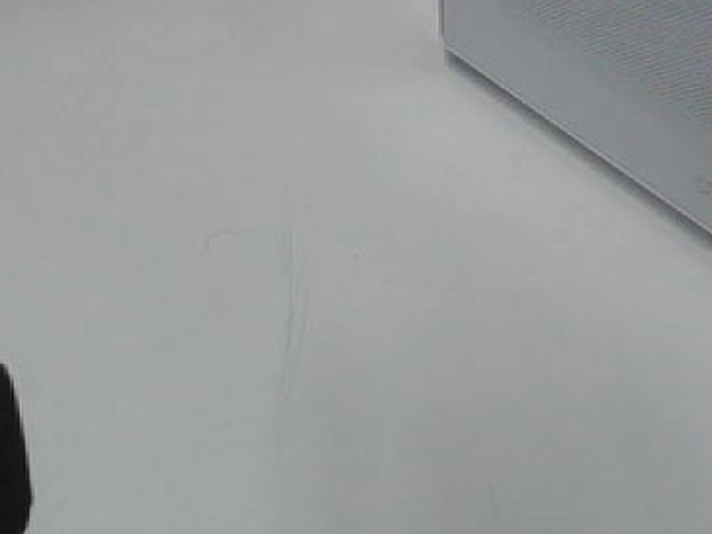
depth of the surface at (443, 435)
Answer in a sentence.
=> From the viewpoint of this photo, the surface at (443, 435) is 39.6 cm away.
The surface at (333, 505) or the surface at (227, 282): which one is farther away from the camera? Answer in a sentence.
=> Of the surface at (333, 505) and the surface at (227, 282), the more remote from the camera is the surface at (227, 282).
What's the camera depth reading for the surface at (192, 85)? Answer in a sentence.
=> Along the camera's viewing axis, the surface at (192, 85) is 54.0 cm out.
